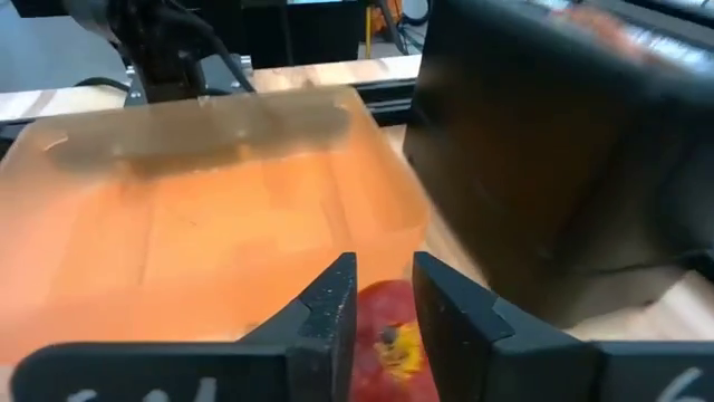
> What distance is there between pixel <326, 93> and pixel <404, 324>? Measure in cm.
approx. 23.5 cm
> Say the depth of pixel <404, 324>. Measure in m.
approx. 0.145 m
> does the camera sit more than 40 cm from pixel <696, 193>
nope
